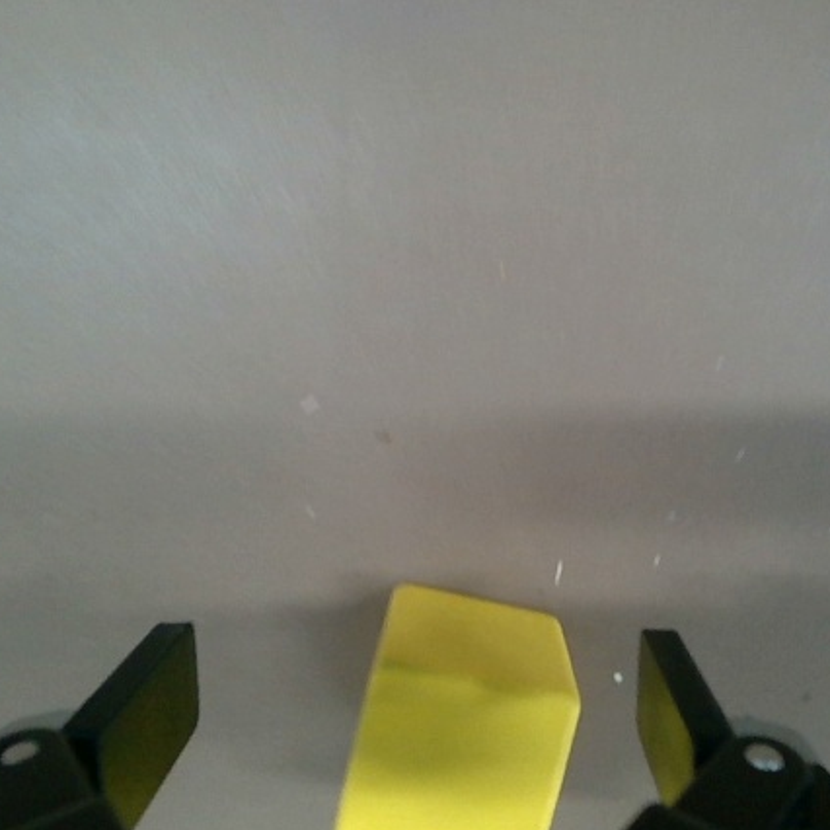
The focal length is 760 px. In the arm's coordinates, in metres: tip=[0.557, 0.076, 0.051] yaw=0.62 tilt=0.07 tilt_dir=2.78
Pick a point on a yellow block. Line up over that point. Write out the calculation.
Yellow block: pixel (472, 700)
Spot straight below the gripper: (443, 566)
Offset right in the image ~ 0.010 m
Offset up in the image ~ -0.016 m
Image right, in the arm's axes = (cos(yaw), sin(yaw)) = (cos(0.62), sin(0.62)) = (0.814, 0.581)
Image up, in the arm's axes = (-sin(yaw), cos(yaw)) = (-0.581, 0.814)
Move = offset right * image right + offset up * image up = 0.010 * (0.814, 0.581) + (-0.016) * (-0.581, 0.814) = (0.017, -0.007) m
Target = tip + move = (0.557, 0.076) + (0.017, -0.007) = (0.574, 0.069) m
Length of the move = sqrt(0.017**2 + (-0.007)**2) = 0.018 m
Lined up before moving (within 0.02 m)? 0.018 < 0.02, so yes
